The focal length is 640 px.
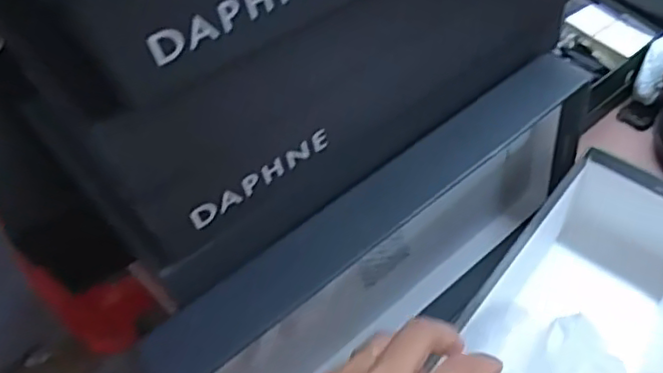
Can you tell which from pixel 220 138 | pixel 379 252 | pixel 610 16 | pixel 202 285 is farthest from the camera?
pixel 610 16

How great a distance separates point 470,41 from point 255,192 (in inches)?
5.76

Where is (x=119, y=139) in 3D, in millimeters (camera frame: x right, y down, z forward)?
(-75, -18, 262)

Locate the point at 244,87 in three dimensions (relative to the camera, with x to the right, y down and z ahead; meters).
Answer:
(-0.033, -0.041, 0.276)

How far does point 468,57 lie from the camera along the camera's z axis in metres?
0.369

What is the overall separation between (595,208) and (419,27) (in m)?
0.277

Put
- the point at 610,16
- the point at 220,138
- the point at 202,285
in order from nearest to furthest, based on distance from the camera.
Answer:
the point at 220,138, the point at 202,285, the point at 610,16

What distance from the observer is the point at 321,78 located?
0.303 metres

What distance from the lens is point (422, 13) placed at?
31.4 cm

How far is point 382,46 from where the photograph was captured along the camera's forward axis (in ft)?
1.025

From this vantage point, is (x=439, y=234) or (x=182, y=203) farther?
(x=439, y=234)

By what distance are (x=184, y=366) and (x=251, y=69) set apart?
150mm

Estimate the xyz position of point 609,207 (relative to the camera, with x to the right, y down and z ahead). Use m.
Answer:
(0.232, 0.019, 0.505)

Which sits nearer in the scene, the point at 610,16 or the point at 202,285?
the point at 202,285

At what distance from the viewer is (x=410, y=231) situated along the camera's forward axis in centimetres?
45.0

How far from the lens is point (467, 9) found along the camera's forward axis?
337 millimetres

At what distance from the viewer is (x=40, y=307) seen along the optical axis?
133.9 centimetres

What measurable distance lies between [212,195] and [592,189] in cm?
33.9

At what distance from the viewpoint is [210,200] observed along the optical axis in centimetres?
31.3

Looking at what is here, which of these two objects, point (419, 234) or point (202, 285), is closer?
point (202, 285)

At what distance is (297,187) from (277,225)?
0.024 meters

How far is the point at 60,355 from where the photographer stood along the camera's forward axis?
1295mm
